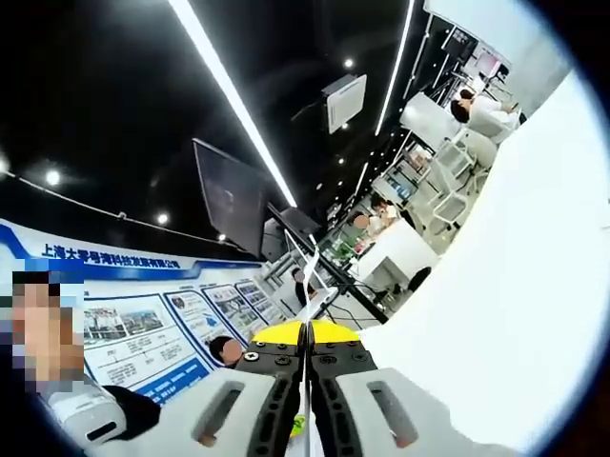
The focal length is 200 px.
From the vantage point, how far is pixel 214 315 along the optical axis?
2236mm

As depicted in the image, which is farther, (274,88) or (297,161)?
(297,161)

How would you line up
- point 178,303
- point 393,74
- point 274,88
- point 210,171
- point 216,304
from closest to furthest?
point 210,171
point 178,303
point 274,88
point 216,304
point 393,74

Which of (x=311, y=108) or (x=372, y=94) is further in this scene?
(x=372, y=94)

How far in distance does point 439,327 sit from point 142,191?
108.07 inches

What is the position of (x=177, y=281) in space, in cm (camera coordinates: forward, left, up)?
(212.4, 162.1, -63.7)

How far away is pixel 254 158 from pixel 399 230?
2322 millimetres

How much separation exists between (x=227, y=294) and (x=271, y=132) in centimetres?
260.7

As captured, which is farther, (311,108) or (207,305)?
(311,108)

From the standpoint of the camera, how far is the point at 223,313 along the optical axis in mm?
2442

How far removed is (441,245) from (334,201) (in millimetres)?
4014

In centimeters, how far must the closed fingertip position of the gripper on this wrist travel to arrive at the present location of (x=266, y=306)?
410.1

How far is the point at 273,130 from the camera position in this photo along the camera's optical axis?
8.791 feet

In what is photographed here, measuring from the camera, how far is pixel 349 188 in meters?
5.738

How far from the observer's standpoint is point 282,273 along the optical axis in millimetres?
5615

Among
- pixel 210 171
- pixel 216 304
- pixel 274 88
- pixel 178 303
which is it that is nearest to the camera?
pixel 210 171

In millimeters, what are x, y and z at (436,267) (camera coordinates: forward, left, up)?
(444, -345, -95)

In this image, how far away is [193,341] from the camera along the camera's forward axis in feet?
5.138

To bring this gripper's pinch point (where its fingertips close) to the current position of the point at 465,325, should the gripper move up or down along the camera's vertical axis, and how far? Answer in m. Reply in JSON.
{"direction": "down", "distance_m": 0.081}

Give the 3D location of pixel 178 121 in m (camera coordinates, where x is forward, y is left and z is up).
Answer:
(1.596, 1.358, 1.180)

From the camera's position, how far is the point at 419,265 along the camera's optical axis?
5.509 feet

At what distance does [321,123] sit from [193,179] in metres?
2.375

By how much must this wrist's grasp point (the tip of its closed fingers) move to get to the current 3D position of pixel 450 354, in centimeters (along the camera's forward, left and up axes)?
(5.1, -18.5, -11.2)

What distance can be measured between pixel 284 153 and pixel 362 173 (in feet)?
10.736

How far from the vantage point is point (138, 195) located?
5.797 feet

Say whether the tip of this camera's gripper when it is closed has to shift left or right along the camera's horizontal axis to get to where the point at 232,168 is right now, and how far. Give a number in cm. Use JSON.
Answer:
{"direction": "left", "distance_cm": 25.4}

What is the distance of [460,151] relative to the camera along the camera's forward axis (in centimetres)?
214.8
